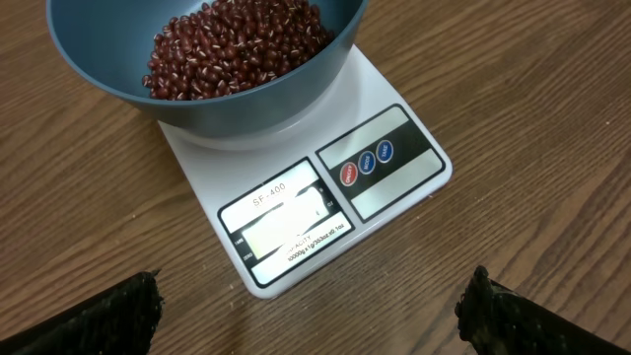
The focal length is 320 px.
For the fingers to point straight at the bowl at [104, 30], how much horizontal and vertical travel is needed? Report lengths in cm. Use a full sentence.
Aiming the tool tip at the bowl at [104, 30] without moving forward requires 12.5 centimetres to the left and 6.9 centimetres up.
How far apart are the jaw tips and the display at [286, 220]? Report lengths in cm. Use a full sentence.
Measured from the fingertips, the display at [286, 220] is 10.5 centimetres away.
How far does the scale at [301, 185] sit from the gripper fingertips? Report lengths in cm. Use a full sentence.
From the fingertips, the distance to the scale at [301, 185] comes to 11.3 centimetres.
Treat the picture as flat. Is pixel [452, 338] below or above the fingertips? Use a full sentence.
Pixel [452, 338] appears below the fingertips in the picture.
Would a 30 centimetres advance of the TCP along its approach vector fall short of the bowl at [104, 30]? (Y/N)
N.
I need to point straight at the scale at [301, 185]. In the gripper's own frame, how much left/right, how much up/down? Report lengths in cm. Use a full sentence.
To center the scale at [301, 185] on the tool axis, the gripper moves 0.9 centimetres to the left and 2.2 centimetres down.
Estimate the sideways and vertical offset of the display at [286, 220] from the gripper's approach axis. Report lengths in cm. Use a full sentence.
Aligning the claw with the display at [286, 220] in the gripper frame takes 1.8 centimetres to the left and 3.8 centimetres down.
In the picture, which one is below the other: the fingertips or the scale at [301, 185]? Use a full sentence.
In the picture, the fingertips are below the scale at [301, 185].
